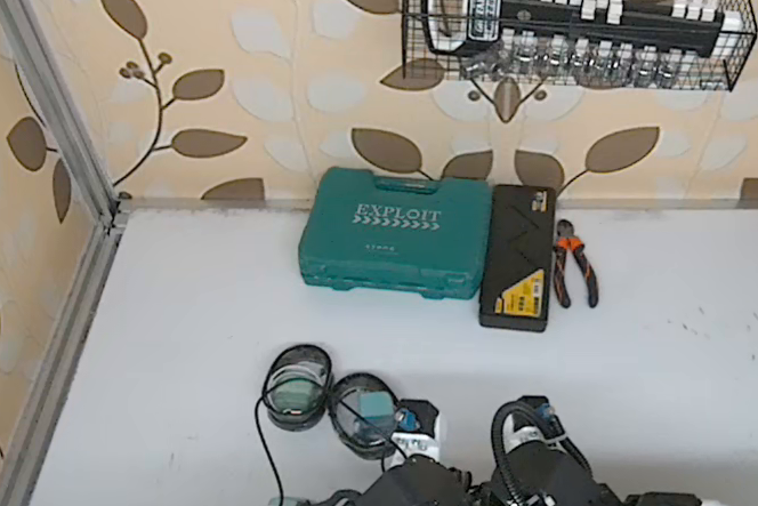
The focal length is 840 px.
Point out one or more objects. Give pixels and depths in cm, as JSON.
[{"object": "black socket set holder", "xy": [469, 5], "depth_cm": 86.0}, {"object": "green plastic tool case", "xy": [368, 234], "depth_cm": 114.2}, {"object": "orange black pliers", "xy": [566, 243], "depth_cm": 116.9}]
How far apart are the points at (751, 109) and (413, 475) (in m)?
0.787
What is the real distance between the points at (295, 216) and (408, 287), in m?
0.235
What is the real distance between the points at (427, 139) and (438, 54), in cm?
26.1
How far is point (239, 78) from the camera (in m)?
1.102
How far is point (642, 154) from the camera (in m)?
1.199
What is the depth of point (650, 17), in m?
0.843
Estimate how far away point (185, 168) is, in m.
1.215
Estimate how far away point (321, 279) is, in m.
1.109
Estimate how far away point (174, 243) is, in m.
1.197
